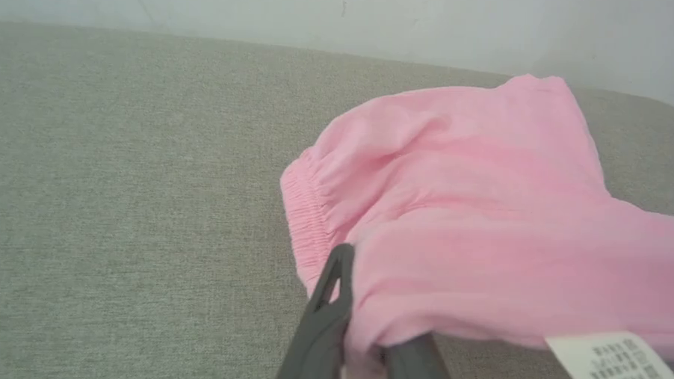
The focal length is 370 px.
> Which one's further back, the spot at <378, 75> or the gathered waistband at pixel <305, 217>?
the spot at <378, 75>
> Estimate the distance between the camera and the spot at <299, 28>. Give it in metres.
about 0.556 m
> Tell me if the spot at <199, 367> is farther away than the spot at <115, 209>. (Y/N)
N
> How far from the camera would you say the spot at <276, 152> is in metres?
about 0.287 m
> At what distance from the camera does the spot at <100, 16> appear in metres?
about 0.535 m
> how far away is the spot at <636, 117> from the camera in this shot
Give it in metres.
about 0.446 m
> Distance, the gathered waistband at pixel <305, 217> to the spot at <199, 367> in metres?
about 0.095 m
